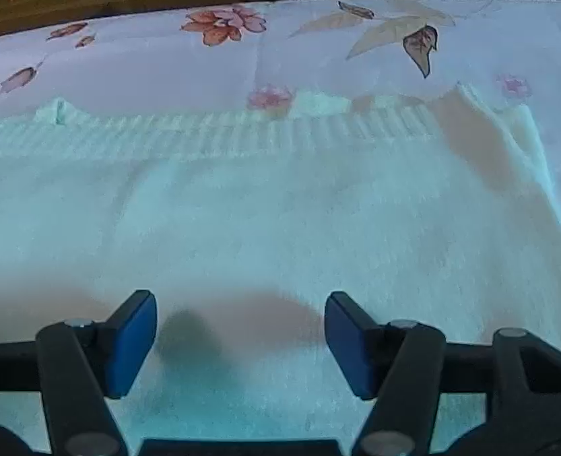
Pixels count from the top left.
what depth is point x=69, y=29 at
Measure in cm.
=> ~39 cm
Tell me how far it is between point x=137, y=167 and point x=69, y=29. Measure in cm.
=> ~23 cm
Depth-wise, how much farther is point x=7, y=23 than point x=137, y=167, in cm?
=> ~47 cm
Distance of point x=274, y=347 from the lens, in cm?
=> ~17 cm
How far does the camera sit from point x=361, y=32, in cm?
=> ~33 cm
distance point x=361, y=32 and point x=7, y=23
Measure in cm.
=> ~69 cm
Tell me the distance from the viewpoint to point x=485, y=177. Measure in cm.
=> ~21 cm
